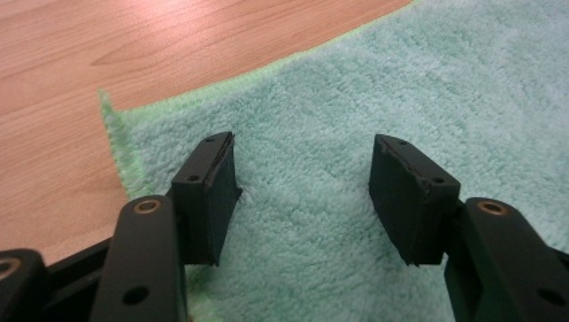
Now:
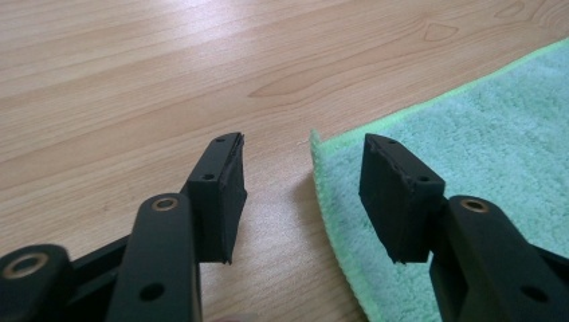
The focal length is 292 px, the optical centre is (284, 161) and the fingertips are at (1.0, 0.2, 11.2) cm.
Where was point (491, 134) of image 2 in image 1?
[385, 79]
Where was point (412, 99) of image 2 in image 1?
[297, 49]
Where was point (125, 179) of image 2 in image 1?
out of view
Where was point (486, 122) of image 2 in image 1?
[378, 66]
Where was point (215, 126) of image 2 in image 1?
[42, 104]
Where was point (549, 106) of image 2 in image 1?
[457, 41]
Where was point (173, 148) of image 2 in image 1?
out of view
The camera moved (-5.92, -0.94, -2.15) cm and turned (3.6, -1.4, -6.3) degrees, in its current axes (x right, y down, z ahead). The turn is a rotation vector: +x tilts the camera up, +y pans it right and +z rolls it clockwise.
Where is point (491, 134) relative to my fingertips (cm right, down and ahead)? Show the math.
In image 1: (385, 79)
Lens distortion: small
Without the rotation = (385, 79) rotated by (-3.6, 1.4, 6.3) degrees = (399, 110)
Shift in x = 399 - 491 = -92 px
Pixels from centre = 399 - 284 = 115 px
Depth = (focal length * move right - pixels from centre * move ahead) / shift = (292 * (-5.92) - 115 * (-2.15)) / (-92) = (-1728.64 - (-247.25)) / (-92) = -1481.39 / (-92) = 16.1 cm
Right of the camera = (x - centre x) * depth / focal length = (491 - 284) * 16.1 / 292 = 11.4 cm
Down from the camera = (y - centre y) * depth / focal length = (134 - 161) * 16.1 / 292 = -1.5 cm
From the fingertips = (right, down, depth) - fingertips = (11.4, -1.5, 16.1) - (1.0, 0.2, 11.2) = (10.4, -1.7, 4.9) cm
Between the fingers? no
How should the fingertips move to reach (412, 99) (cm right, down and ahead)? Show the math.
In image 1: (297, 49)
Lens distortion: small
Without the rotation = (297, 49) rotated by (-3.6, 1.4, 6.3) degrees = (315, 72)
Shift in x = 315 - 412 = -97 px
Pixels from centre = 315 - 284 = 31 px
Depth = (focal length * move right - pixels from centre * move ahead) / shift = (292 * (-5.92) - 31 * (-2.15)) / (-97) = (-1728.64 - (-66.65)) / (-97) = -1661.99 / (-97) = 17.1 cm
Right of the camera = (x - centre x) * depth / focal length = (412 - 284) * 17.1 / 292 = 7.5 cm
Down from the camera = (y - centre y) * depth / focal length = (99 - 161) * 17.1 / 292 = -3.6 cm
From the fingertips = (right, down, depth) - fingertips = (7.5, -3.6, 17.1) - (1.0, 0.2, 11.2) = (6.5, -3.8, 5.9) cm
Between the fingers? no
